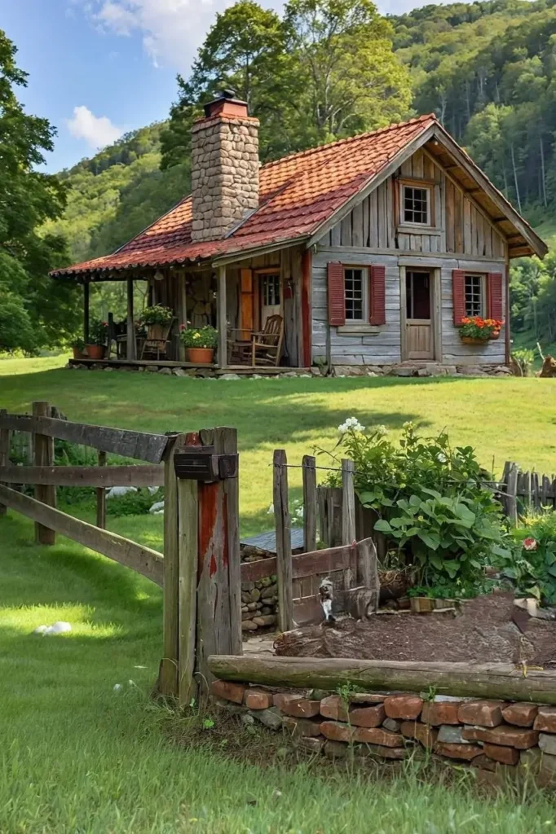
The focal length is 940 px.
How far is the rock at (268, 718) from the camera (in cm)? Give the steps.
Edge pixels: (252, 710), (278, 729)
Real size ≈ 14.5 cm
Size in pixels = sqrt((278 - 252)^2 + (729 - 710)^2) = 32 px
Distance from the camera = focal length * real size / size in pixels = 940 * 14.5 / 32 = 425.9 cm
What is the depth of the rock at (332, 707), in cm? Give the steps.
Edge pixels: (319, 708), (348, 708)
Real size ≈ 12.5 cm
Size in pixels = 348 - 319 = 29 px
Distance from the camera = focal length * real size / size in pixels = 940 * 12.5 / 29 = 405.2 cm
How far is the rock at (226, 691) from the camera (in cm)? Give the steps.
Edge pixels: (211, 687), (244, 695)
Real size ≈ 15.9 cm
Size in pixels = sqrt((244 - 211)^2 + (695 - 687)^2) = 34 px
Distance from the camera = focal length * real size / size in pixels = 940 * 15.9 / 34 = 439.6 cm
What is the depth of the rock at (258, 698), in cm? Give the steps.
Edge pixels: (244, 699), (272, 699)
Real size ≈ 12.8 cm
Size in pixels = 272 - 244 = 28 px
Distance from the camera = focal length * real size / size in pixels = 940 * 12.8 / 28 = 429.7 cm
